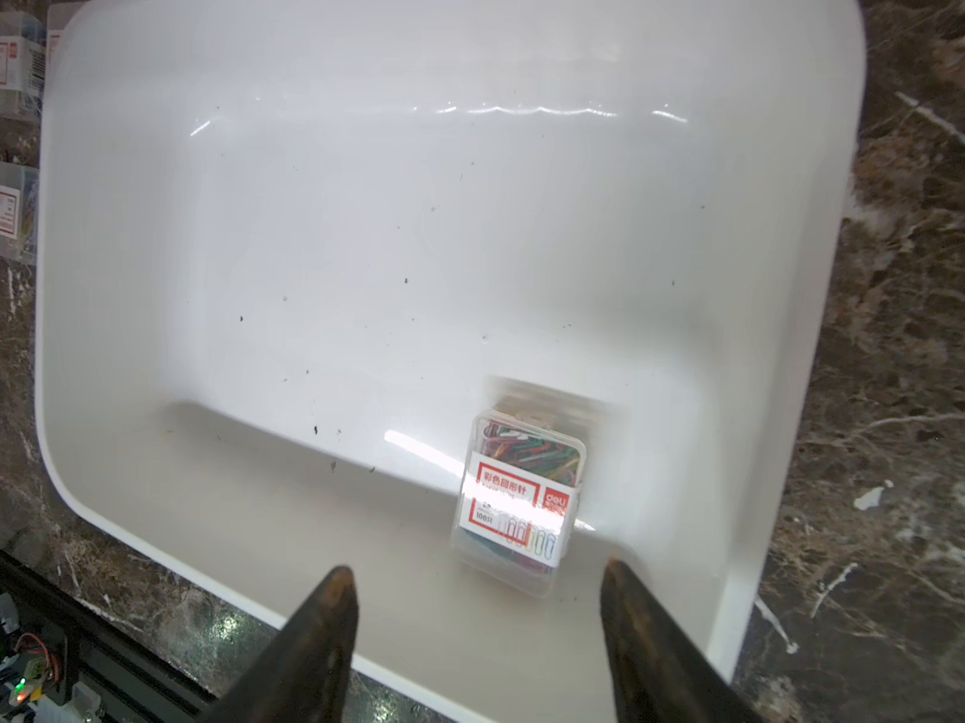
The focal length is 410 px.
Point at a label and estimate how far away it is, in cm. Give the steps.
Location: (512, 510)
Endpoints: (462, 490), (564, 528)
Apparent size = √((564 - 462)² + (528 - 490)²) = 109 px
Real size ≈ 4.7 cm
Distance from the camera = focal length · real size / apparent size = 410 · 4.7 / 109 = 17.7 cm
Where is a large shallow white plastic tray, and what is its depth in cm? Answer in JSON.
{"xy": [372, 209], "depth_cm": 21.9}
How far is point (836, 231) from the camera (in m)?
0.158
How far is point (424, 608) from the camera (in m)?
0.181
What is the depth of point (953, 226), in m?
0.147
